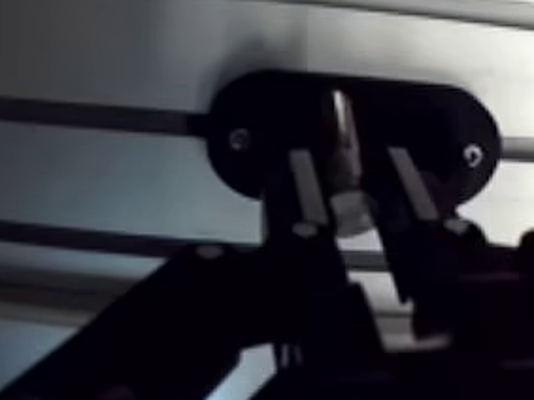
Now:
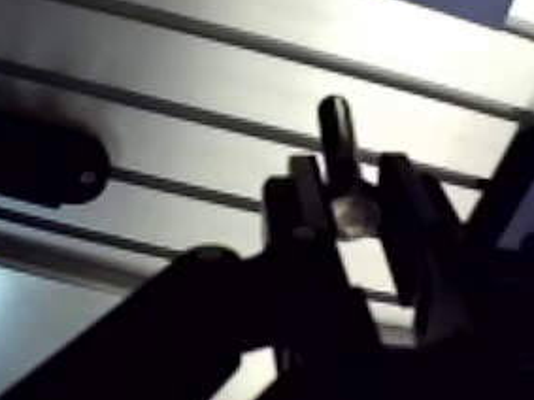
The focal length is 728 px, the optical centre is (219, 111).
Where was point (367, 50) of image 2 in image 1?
out of view
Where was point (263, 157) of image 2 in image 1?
out of view
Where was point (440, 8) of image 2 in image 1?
out of view
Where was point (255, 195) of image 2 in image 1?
out of view
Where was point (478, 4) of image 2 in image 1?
out of view
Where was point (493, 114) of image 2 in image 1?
out of view
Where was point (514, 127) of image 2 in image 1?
out of view
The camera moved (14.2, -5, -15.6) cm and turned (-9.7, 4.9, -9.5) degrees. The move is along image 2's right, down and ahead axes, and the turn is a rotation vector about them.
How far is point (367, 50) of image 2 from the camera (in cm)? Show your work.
Match in image 1: out of view, so can't triangulate
Depth: about 37.9 cm
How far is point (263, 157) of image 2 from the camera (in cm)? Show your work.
Match in image 1: out of view, so can't triangulate
Depth: about 41.2 cm
